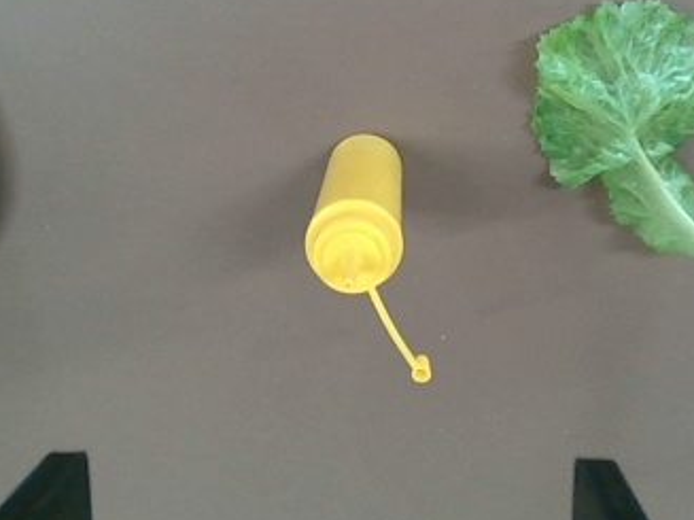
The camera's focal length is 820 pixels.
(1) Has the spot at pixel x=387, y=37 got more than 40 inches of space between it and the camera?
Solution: No
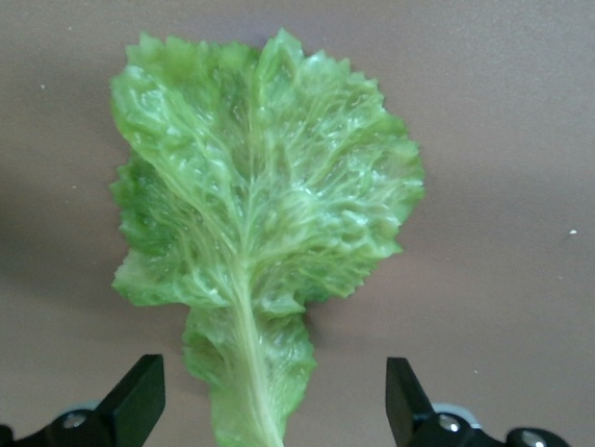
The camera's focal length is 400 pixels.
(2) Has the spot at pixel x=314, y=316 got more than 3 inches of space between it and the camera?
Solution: Yes
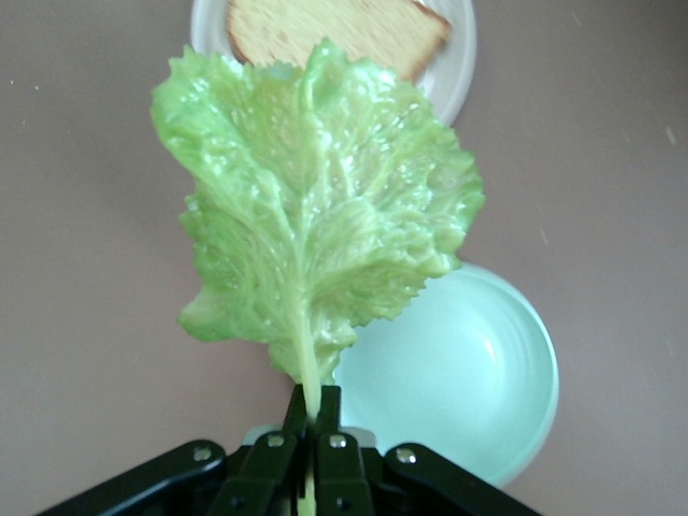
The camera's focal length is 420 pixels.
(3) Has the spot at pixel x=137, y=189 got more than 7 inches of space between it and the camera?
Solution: Yes
